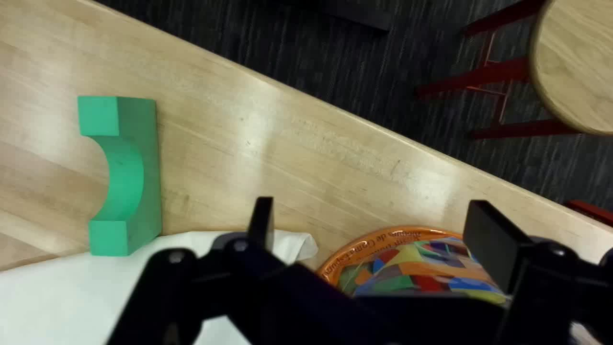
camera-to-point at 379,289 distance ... 0.268 m
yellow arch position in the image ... yellow arch not found
